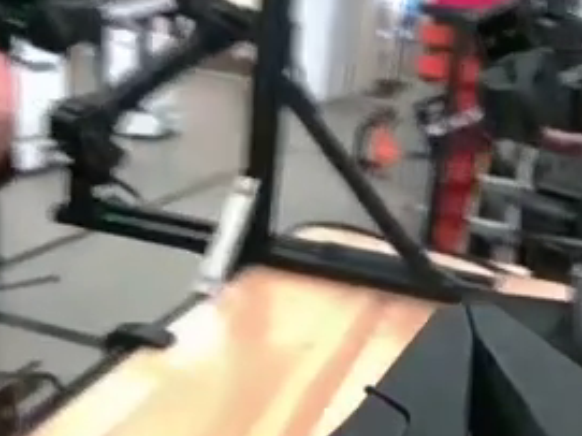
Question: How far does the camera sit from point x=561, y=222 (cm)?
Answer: 73.5 cm or so.

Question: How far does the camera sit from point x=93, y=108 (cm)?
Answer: 84.5 cm or so.

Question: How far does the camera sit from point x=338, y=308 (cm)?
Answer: 73.1 cm or so.

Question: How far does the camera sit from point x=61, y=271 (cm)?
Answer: 257.3 cm or so.

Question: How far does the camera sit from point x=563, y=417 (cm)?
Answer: 6.4 cm or so.

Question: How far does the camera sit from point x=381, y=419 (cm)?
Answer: 6.7 cm or so.

